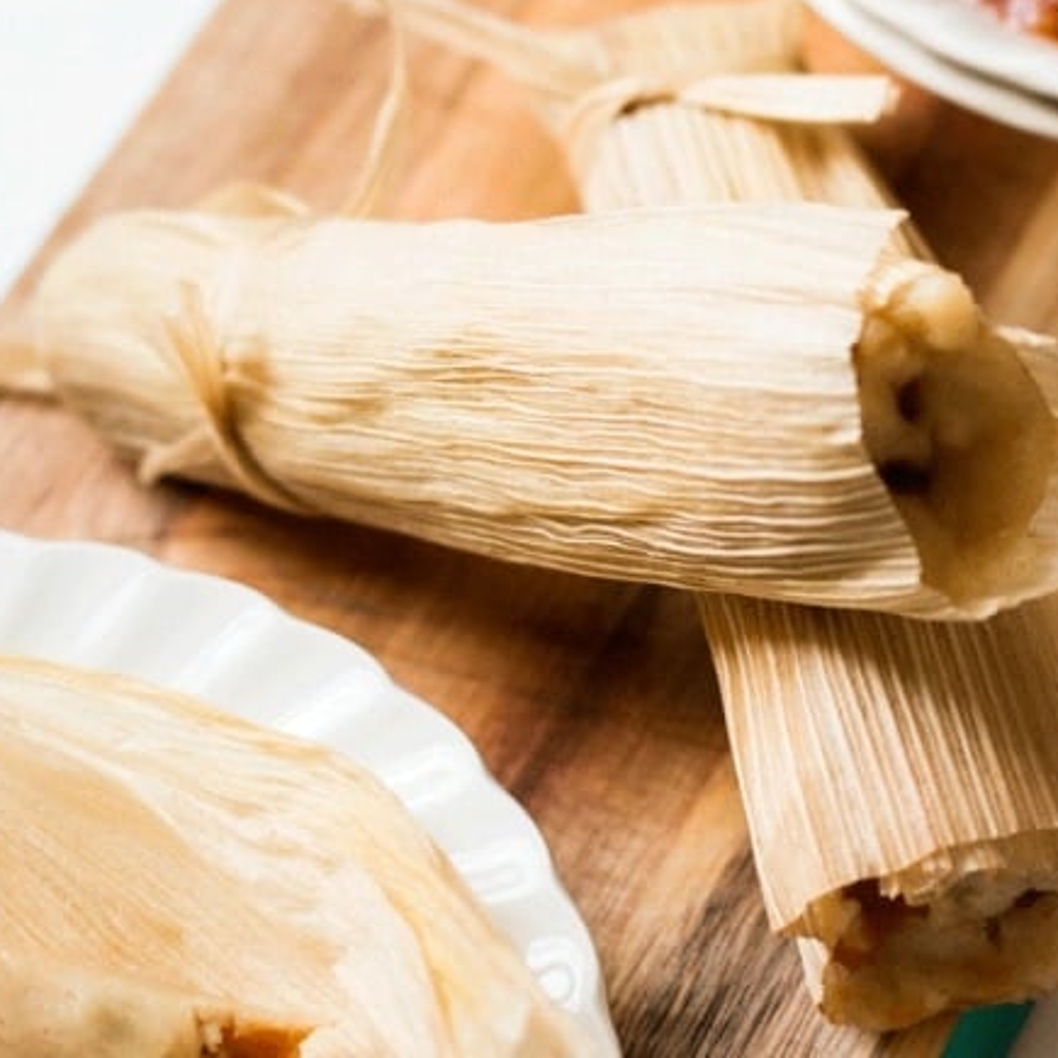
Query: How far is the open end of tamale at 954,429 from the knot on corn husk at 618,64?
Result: Approx. 4.5 in
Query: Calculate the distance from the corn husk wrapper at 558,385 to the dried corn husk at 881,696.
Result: Approx. 2.2 in
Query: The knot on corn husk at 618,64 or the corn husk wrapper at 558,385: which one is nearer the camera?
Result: The corn husk wrapper
